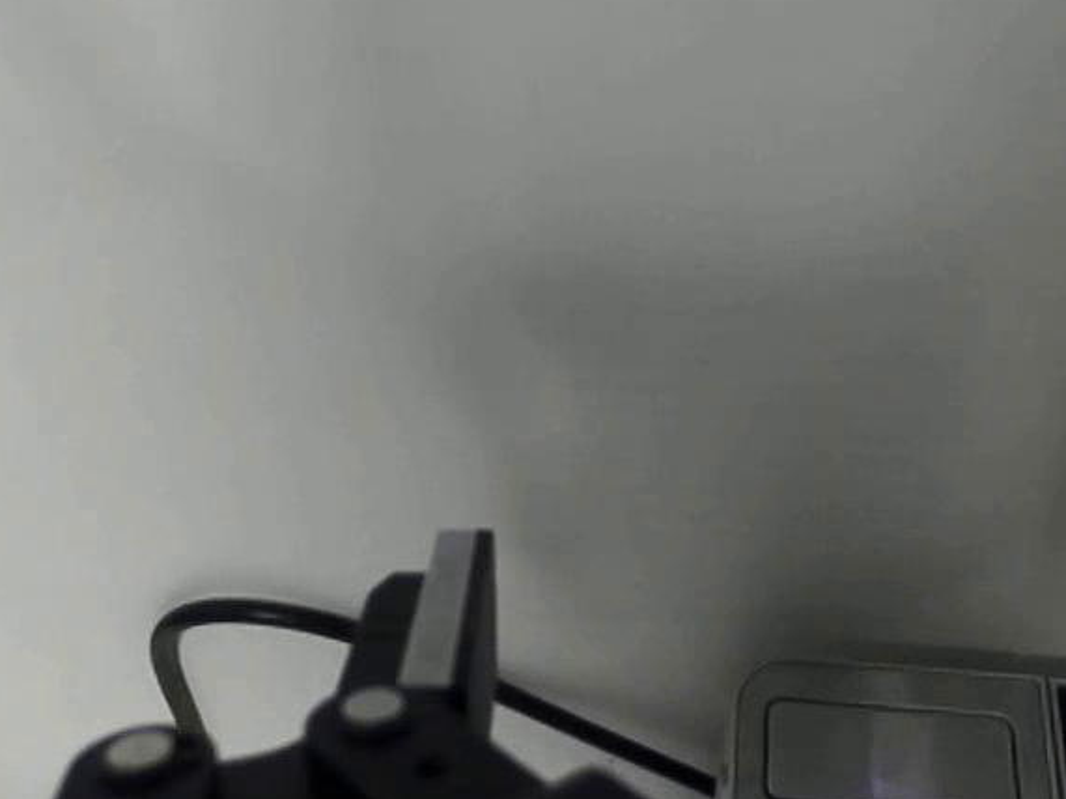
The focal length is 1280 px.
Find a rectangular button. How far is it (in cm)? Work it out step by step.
Position in the image: (867, 758)
Edges: (767, 750), (1016, 768)
Span in pixels = √((1016 - 767)² + (768 - 750)²) = 250 px
Actual span ≈ 6.0 cm
Distance from the camera = focal length × actual span / span in pixels = 1280 × 6.0 / 250 = 30.7 cm
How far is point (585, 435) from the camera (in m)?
0.284
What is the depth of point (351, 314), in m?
0.257
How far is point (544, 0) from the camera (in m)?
0.193
